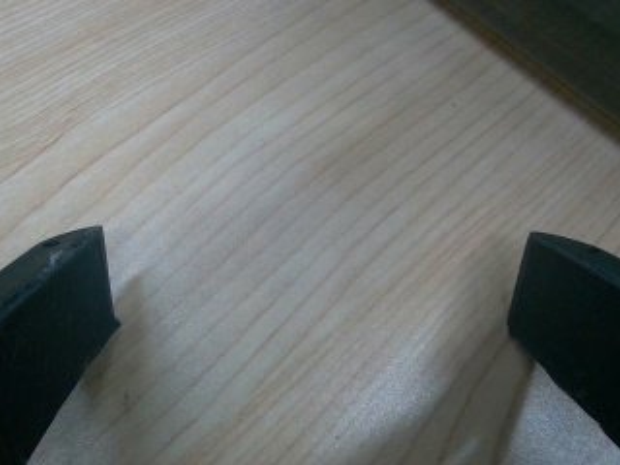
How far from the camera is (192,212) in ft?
0.35

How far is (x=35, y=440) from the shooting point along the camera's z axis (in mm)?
60

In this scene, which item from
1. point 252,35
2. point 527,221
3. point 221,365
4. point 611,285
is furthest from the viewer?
point 252,35

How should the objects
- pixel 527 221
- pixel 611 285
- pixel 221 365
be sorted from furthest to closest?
pixel 527 221
pixel 221 365
pixel 611 285

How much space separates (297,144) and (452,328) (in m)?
0.06

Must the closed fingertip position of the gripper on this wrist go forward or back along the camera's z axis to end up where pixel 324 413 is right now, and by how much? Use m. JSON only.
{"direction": "back", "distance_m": 0.025}

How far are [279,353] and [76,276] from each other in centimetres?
4.5

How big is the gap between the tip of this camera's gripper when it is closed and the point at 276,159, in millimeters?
29

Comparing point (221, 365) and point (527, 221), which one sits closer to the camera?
point (221, 365)

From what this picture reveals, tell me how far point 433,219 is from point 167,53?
3.72 inches

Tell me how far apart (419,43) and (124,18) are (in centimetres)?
9.7

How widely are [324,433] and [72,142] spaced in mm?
99

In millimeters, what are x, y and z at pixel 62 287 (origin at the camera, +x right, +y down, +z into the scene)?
(-41, 9, 67)

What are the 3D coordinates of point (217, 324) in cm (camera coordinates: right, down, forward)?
(-2.1, 2.1, 9.4)

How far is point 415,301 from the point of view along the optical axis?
101 mm

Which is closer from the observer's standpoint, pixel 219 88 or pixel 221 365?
pixel 221 365

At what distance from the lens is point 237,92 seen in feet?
0.41

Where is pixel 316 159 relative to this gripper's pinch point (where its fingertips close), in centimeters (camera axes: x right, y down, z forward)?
(0.3, -2.7, 0.2)

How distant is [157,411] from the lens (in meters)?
0.09

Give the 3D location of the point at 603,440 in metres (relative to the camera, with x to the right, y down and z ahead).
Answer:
(0.060, 0.043, 0.092)

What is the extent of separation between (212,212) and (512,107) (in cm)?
9.3

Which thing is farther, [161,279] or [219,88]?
[219,88]

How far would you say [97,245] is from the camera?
77mm

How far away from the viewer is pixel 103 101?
118mm

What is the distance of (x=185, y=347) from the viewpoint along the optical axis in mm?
92

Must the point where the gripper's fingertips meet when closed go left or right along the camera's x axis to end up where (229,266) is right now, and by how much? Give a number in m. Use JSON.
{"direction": "left", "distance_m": 0.018}

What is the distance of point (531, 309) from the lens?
0.279ft
